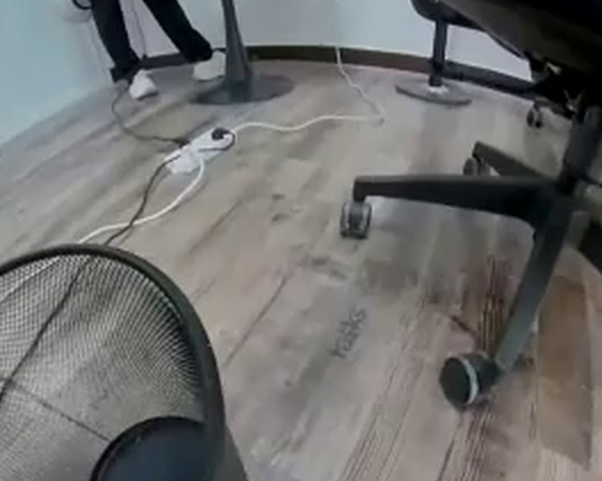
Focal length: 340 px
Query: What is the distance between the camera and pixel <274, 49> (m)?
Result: About 1.901 metres.
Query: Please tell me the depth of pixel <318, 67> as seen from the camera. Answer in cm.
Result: Its depth is about 179.3 centimetres.
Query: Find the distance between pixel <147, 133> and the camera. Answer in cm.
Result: The depth is 116.6 centimetres.
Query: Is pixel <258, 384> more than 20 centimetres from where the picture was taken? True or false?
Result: true
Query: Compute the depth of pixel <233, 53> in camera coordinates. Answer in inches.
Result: 56.2 inches, roughly.
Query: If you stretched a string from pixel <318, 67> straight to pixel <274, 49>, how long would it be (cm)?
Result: approx 29.2 centimetres
